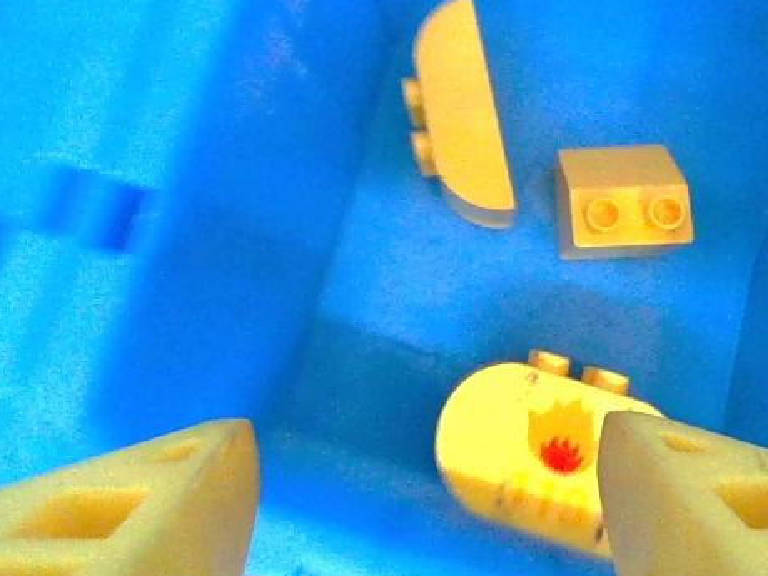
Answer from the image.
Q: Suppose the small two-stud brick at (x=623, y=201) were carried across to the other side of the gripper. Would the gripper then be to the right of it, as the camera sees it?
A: yes
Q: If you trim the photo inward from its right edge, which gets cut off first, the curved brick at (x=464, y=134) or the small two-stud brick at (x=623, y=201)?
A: the small two-stud brick
